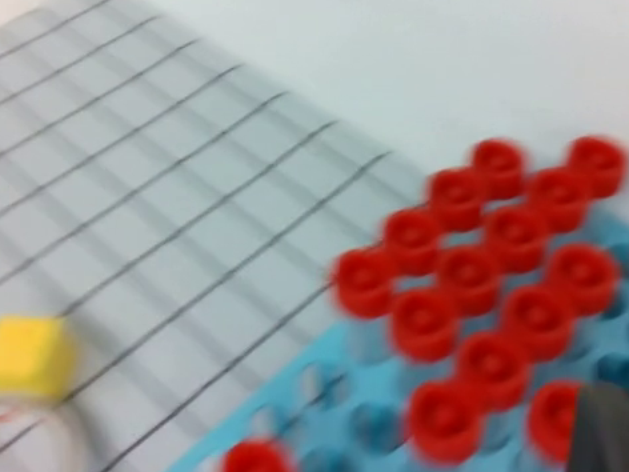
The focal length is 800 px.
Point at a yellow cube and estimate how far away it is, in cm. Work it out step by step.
Position in the image: (27, 359)
Opposite edges: (22, 395), (30, 316)
Apparent span = sqrt((30 - 22)**2 + (395 - 316)**2) = 79 px
True span ~ 4.4 cm
Depth = focal length * true span / apparent span = 800 * 4.4 / 79 = 44.6 cm
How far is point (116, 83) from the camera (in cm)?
61.2
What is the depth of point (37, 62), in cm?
63.3
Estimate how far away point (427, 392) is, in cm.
31.5
